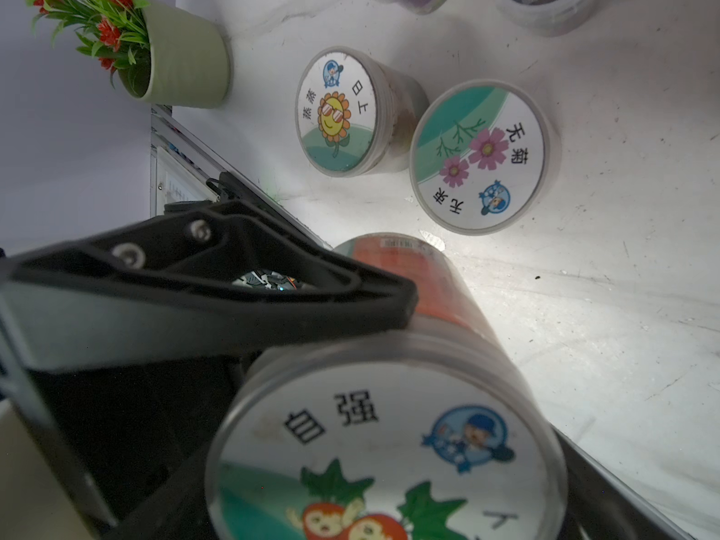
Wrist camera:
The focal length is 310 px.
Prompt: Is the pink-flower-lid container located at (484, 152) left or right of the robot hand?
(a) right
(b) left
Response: a

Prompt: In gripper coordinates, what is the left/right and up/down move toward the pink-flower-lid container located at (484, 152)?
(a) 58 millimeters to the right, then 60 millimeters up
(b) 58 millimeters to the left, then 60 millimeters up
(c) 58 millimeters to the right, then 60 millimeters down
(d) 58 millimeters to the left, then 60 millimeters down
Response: a

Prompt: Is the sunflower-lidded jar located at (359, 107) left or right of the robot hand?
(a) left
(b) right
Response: a

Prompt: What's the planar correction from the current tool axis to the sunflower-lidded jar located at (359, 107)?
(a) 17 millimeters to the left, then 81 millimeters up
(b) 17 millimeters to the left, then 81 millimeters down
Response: a

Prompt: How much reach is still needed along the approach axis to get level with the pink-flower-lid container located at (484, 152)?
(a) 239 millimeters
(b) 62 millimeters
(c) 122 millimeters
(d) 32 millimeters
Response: c

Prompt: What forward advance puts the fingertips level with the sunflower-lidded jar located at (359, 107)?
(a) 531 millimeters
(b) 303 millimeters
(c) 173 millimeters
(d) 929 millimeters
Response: c

